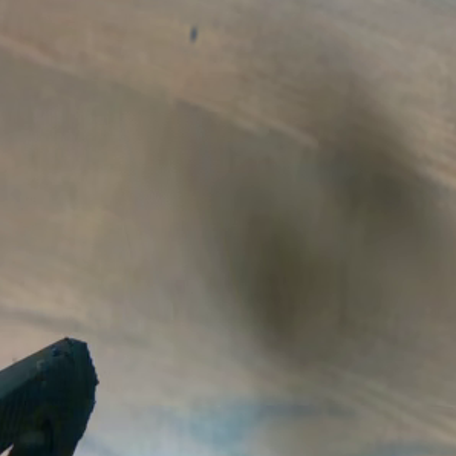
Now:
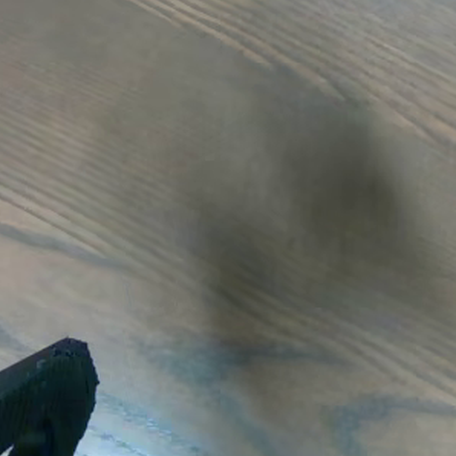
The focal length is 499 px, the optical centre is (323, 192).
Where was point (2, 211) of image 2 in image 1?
[27, 300]
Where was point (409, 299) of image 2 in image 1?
[409, 345]
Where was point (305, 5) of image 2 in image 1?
[289, 65]
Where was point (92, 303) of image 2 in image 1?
[114, 378]
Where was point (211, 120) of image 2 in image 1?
[210, 190]
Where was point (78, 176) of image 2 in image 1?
[92, 259]
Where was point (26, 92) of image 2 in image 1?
[39, 184]
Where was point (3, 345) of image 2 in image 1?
hidden
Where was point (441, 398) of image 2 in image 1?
[446, 439]
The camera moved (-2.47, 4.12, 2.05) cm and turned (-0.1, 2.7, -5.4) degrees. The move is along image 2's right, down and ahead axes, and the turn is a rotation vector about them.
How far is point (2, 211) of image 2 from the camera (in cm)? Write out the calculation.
Same point in image 1: (27, 300)
Lens distortion: small
With the camera's turn undone = (27, 300) rotated by (0.1, -2.7, 5.4) degrees = (-15, 272)
Parallax in y = 272 − 211 = 61 px
Pixels from centre = 272 − 192 = 80 px
Depth = (focal length × move down − pixels from centre × move ahead) / parallax = (499 × 4.12 − 80 × 2.05) / 61 = (2055.88 − 164) / 61 = 1891.88 / 61 = 31.0 cm
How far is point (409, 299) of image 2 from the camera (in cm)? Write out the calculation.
Same point in image 1: (409, 345)
Lens distortion: small
With the camera's turn undone = (409, 345) rotated by (0.1, -2.7, 5.4) degrees = (370, 349)
Parallax in y = 349 − 299 = 50 px
Pixels from centre = 349 − 192 = 157 px
Depth = (focal length × move down − pixels from centre × move ahead) / parallax = (499 × 4.12 − 157 × 2.05) / 50 = (2055.88 − 321.85) / 50 = 1734.03 / 50 = 34.7 cm
